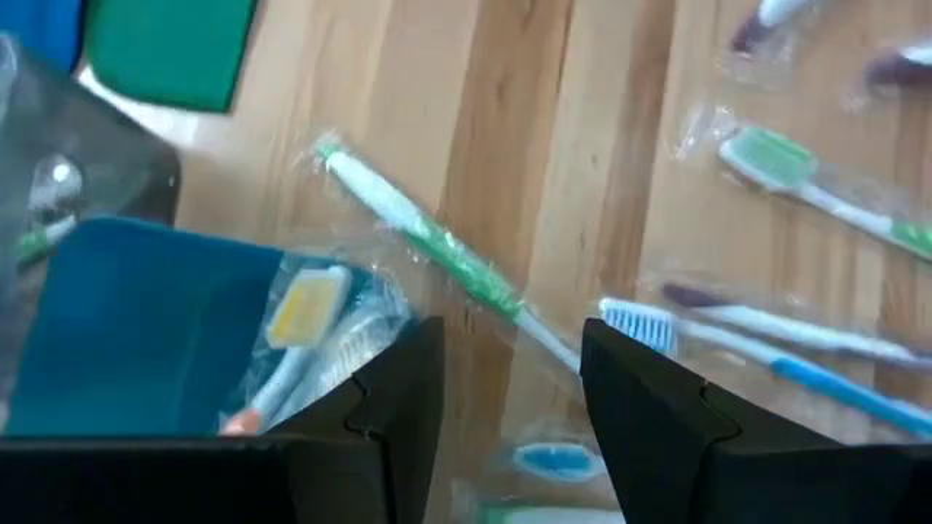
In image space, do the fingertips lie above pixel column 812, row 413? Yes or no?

Yes

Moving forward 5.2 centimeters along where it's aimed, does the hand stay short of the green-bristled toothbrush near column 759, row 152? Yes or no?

Yes

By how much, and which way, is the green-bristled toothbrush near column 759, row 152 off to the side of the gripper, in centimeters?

11.1 to the right

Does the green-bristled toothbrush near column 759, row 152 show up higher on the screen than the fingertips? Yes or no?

Yes

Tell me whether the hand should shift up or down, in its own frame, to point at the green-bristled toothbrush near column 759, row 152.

up

